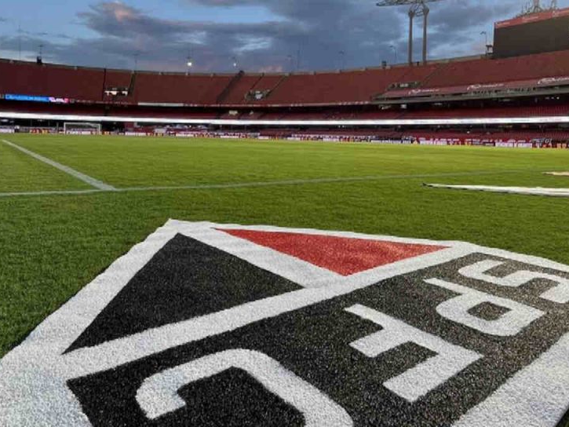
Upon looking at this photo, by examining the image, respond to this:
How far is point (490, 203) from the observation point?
6225mm

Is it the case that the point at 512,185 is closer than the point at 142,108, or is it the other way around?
the point at 512,185

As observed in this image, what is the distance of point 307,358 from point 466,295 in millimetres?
1192

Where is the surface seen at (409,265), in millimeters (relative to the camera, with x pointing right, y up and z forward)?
(830, -347, 3181)

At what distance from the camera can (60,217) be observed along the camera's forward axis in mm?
4637

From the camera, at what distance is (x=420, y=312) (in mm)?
2358

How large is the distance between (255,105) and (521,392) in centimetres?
7756

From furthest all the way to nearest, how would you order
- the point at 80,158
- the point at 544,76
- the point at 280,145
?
1. the point at 544,76
2. the point at 280,145
3. the point at 80,158

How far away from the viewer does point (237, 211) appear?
210 inches

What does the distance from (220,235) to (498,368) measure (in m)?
2.60

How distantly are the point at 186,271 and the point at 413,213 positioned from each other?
10.5 ft

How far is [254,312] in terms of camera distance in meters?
2.32

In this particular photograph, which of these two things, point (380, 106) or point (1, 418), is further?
point (380, 106)

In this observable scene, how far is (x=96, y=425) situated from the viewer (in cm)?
141

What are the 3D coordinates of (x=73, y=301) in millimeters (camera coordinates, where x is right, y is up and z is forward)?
(-1072, -444, 2405)

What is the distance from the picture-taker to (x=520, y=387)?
5.58 ft

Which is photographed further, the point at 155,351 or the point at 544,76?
the point at 544,76

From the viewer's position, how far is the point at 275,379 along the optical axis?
1.70m

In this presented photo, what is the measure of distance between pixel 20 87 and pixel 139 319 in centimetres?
7701

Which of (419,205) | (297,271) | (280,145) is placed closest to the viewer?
(297,271)

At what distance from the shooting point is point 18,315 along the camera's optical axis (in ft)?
7.26

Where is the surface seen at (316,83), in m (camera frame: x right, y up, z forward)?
(5.14, 20.80, 76.32)

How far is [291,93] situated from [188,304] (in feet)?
250
